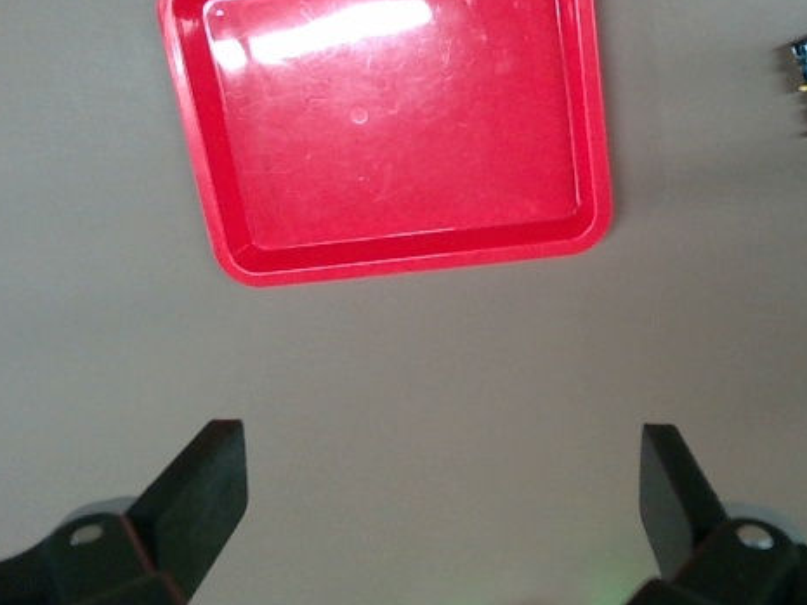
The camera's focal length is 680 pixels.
| tool-frame move to the red tray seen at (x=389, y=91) | 2.7 in to the left; 4.9 in up; 15.7 in forward |
